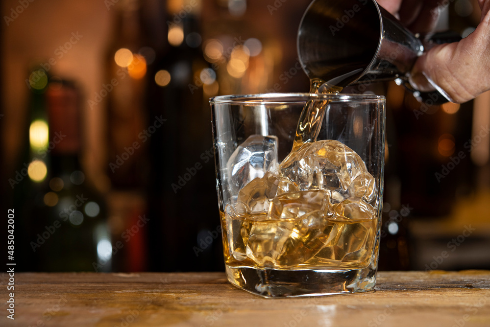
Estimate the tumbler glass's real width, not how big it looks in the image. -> Approximately 7.7cm.
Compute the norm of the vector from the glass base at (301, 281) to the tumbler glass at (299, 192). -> Approximately 4.1cm.
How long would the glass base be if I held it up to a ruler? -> Approximately 6.7cm.
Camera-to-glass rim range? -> Approximately 33.6cm.
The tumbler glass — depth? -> Approximately 32.5cm.
